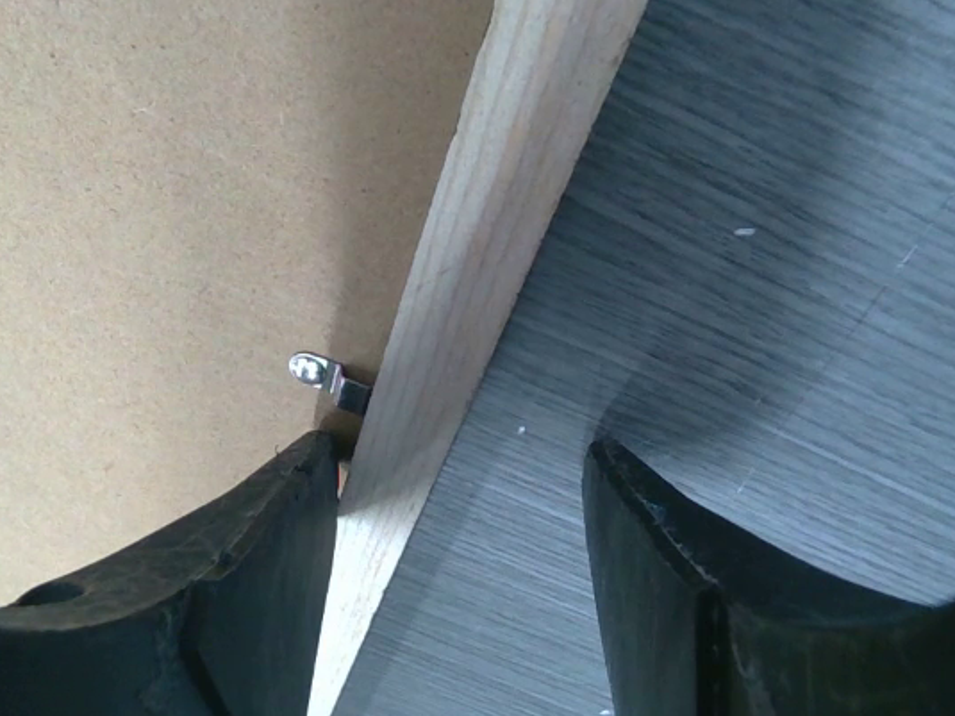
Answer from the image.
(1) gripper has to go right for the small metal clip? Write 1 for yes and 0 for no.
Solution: 0
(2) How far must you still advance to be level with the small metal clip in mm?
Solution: Roughly 6 mm.
